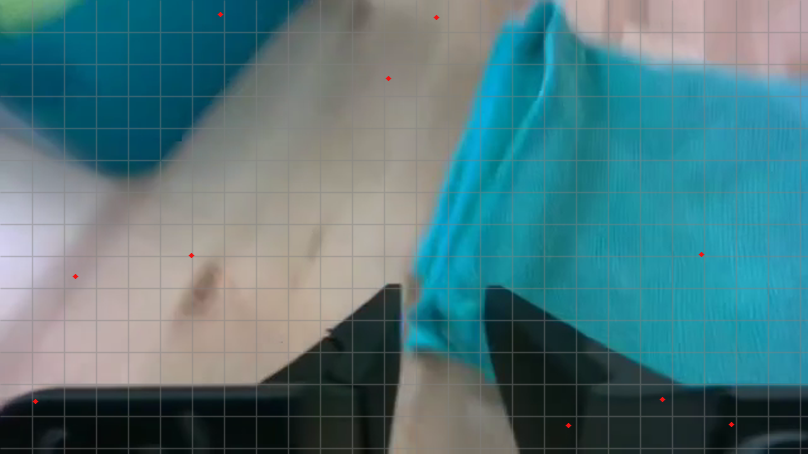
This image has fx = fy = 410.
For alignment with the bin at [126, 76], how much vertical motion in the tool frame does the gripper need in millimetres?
up: 58
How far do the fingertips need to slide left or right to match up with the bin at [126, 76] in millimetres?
left: 90
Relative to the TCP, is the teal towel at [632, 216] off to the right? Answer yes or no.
yes
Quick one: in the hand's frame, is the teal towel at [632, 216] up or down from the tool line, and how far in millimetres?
up: 11
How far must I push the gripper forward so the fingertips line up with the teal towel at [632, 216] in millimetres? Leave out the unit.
41
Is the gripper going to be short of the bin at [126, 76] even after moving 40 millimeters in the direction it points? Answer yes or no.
no
